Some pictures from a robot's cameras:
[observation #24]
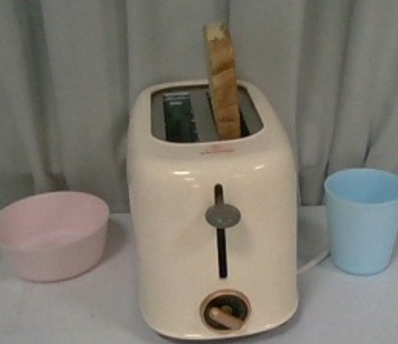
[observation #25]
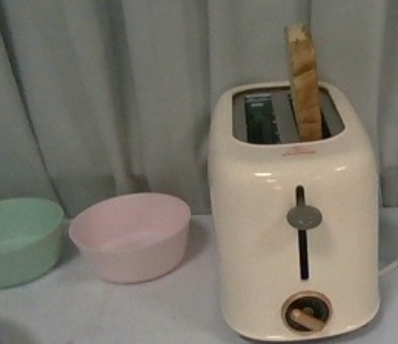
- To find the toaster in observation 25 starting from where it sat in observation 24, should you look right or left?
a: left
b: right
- b
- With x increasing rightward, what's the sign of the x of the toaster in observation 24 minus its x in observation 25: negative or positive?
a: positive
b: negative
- b
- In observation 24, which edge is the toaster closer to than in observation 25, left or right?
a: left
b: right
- a
